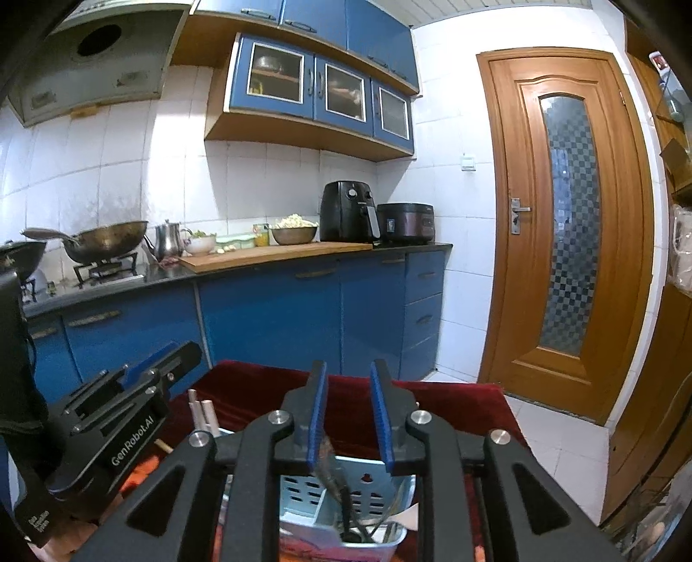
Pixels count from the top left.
Out of the point at (352, 196) and the point at (398, 378), which is closer in? Reply in plain English.
The closer one is the point at (352, 196).
Checking: how far is the point at (438, 228) from my camera right now? Reply in plain English.
Roughly 55.2 in from the viewpoint.
which of the point at (468, 348) and the point at (268, 107) does the camera see from farther away
Reply in plain English.
The farther one is the point at (468, 348).
Could you check if the point at (197, 301) is closer to the camera than 33 in?
Yes
Distance of the point at (148, 186) from the lens? Reply in plain English.
The camera is 30.6 in from the point at (148, 186).
